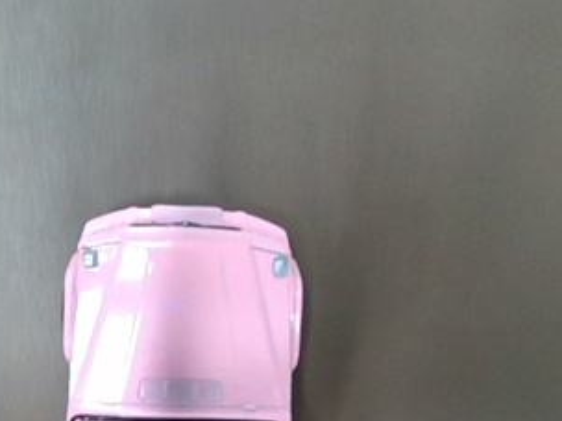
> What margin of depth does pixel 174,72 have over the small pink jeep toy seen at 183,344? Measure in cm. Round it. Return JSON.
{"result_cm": 3}
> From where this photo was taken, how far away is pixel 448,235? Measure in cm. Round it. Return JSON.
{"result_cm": 18}
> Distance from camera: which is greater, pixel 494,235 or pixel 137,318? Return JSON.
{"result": "pixel 494,235"}
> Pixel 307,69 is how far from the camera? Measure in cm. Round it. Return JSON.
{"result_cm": 17}
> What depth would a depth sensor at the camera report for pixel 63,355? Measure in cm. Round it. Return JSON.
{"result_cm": 17}
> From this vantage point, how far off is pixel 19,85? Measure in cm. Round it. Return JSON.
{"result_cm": 16}
